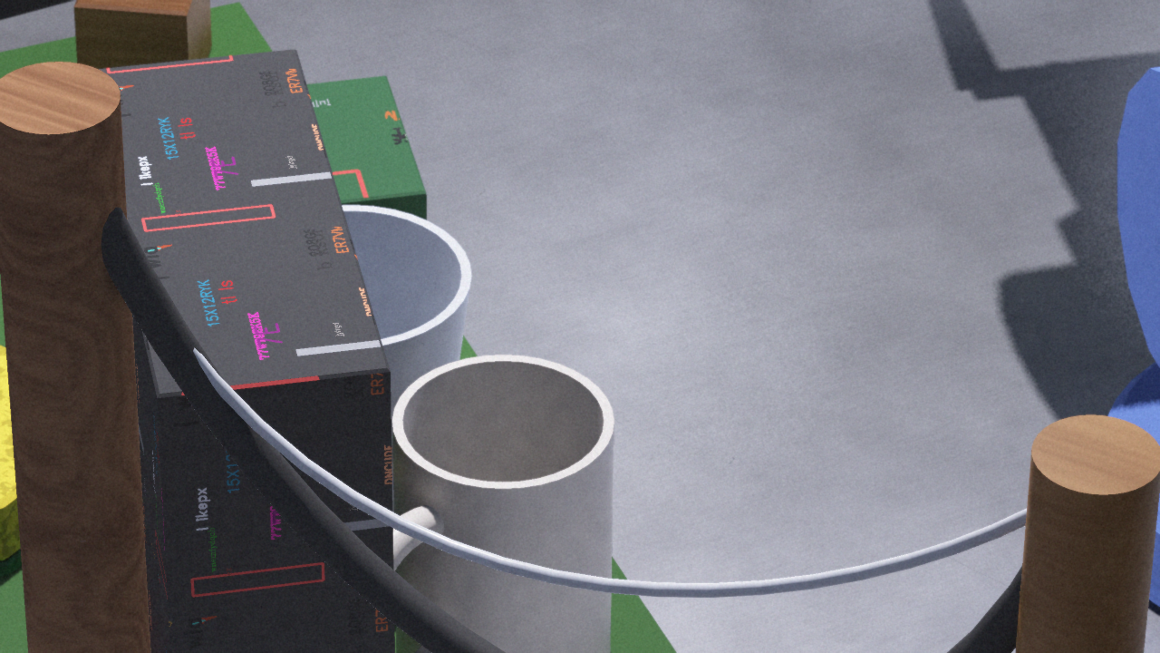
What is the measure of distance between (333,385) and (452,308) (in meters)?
0.24

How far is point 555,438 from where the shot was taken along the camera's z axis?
4.848 feet

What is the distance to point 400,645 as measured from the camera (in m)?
1.48

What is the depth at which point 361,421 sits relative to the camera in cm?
125.7

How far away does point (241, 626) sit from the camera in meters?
1.29

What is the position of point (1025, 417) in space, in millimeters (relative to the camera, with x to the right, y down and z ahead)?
(146, 30, 1602)

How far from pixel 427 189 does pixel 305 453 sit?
17.90 inches

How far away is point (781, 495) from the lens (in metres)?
1.57

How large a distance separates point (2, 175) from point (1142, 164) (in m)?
0.55

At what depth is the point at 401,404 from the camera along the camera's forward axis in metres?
1.45

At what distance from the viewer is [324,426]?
49.45 inches

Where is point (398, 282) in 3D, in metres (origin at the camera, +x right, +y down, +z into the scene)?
(-0.057, -0.014, 1.534)

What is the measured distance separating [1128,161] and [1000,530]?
56.2 cm

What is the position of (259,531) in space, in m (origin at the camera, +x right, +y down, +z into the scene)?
(-0.084, 0.054, 1.272)

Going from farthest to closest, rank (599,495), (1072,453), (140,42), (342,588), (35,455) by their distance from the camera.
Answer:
(140,42) > (599,495) > (342,588) > (35,455) > (1072,453)

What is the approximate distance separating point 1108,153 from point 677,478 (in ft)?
0.81

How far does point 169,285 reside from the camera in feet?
4.20

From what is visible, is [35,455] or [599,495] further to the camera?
[599,495]

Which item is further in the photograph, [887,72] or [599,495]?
[887,72]

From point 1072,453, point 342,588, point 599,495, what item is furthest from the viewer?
point 599,495

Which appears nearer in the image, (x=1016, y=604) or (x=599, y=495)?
(x=1016, y=604)

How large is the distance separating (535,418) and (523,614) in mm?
66

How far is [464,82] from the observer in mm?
1763
